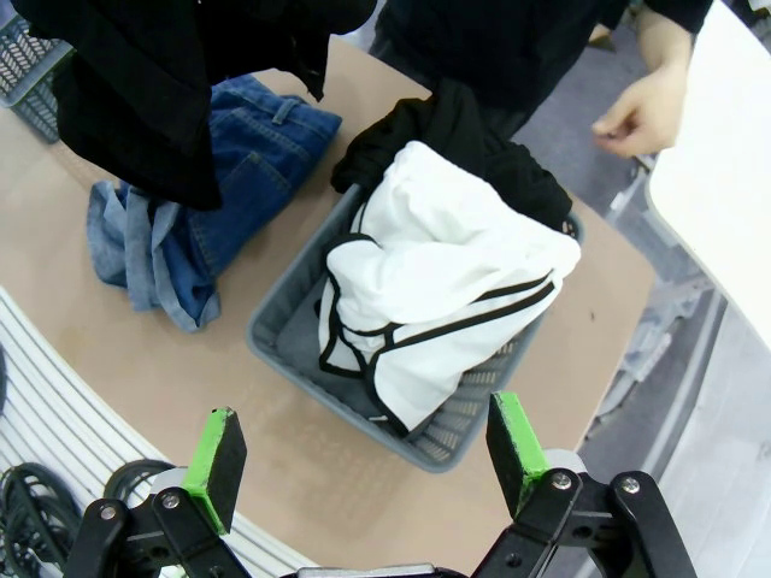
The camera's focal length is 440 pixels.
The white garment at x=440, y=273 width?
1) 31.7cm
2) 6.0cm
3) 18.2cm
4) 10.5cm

3

